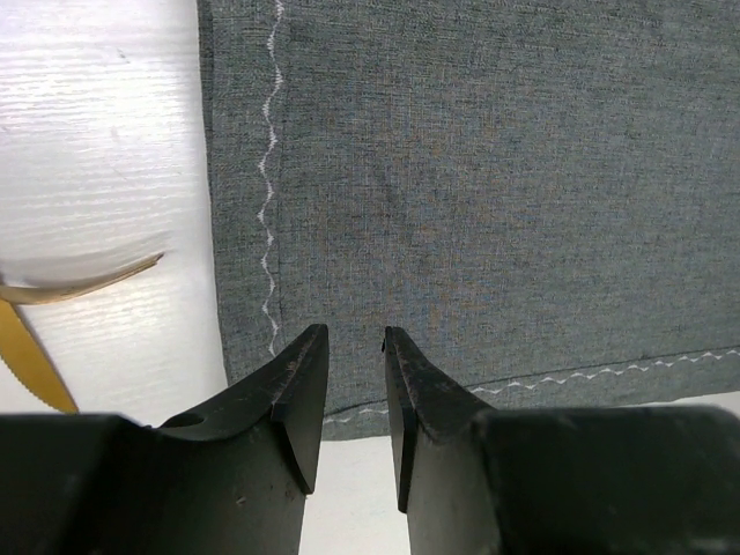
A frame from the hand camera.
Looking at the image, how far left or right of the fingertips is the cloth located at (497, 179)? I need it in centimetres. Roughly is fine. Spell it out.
right by seven centimetres
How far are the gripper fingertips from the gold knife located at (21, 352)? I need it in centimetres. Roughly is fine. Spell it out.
fifteen centimetres
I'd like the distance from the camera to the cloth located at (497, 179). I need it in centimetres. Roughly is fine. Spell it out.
twenty-two centimetres
